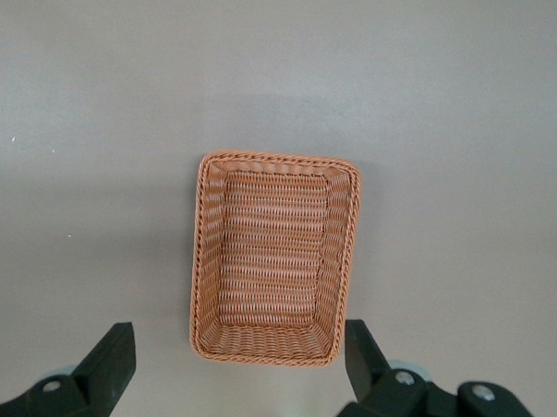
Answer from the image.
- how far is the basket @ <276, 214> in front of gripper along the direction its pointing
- 0.434 m ahead.
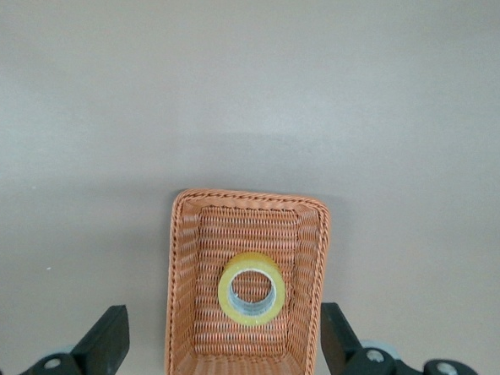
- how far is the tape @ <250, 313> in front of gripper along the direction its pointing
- 0.362 m ahead.
